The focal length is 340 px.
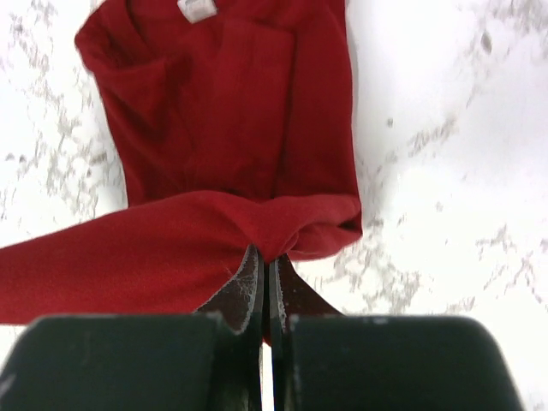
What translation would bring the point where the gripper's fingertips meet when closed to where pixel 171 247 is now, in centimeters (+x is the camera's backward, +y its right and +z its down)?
(-1.5, -4.7, -0.1)

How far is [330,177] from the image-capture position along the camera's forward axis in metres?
0.269

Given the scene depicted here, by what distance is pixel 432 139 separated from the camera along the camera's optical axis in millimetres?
252

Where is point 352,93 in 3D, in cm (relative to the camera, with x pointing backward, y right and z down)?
(-25.5, 6.1, -8.6)

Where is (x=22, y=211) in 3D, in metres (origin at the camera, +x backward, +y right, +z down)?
(-0.394, -0.297, 0.006)

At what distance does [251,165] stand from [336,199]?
7.8 centimetres

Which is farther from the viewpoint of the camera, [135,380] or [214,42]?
[214,42]

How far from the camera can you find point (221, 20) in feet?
0.873

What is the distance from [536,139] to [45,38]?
44.4 cm

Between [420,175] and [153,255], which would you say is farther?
[420,175]

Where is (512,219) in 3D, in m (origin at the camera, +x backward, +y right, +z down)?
(-0.248, 0.179, 0.010)

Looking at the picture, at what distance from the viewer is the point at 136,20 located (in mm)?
291

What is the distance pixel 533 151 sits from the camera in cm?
23.5

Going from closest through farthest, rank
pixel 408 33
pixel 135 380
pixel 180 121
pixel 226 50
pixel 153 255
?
pixel 135 380 → pixel 153 255 → pixel 408 33 → pixel 226 50 → pixel 180 121

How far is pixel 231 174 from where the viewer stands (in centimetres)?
28.0

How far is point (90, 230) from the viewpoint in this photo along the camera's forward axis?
0.182 meters

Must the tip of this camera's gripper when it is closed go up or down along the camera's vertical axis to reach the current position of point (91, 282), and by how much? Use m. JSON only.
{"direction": "down", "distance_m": 0.020}

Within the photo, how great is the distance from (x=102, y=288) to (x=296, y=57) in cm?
20.9

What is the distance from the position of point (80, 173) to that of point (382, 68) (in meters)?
0.316

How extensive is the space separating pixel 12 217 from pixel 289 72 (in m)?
0.376

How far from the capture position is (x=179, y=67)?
272mm

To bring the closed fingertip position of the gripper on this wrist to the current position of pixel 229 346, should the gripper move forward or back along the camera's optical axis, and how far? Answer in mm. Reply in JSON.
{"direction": "back", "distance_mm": 105}

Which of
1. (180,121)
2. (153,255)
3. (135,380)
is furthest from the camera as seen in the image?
(180,121)

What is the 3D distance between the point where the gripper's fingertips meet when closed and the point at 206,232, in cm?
3.1

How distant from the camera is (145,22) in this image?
0.290 meters

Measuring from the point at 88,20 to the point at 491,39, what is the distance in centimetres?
32.8
